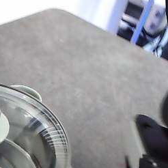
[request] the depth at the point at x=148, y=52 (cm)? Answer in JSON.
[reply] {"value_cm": 98.5}
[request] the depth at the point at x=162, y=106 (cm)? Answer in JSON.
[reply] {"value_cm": 27.1}
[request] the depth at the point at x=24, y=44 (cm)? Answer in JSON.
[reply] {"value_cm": 85.4}
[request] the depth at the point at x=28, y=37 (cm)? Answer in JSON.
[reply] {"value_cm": 88.8}
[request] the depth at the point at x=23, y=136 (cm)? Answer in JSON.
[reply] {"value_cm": 46.6}
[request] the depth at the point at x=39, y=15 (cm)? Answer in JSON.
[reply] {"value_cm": 102.6}
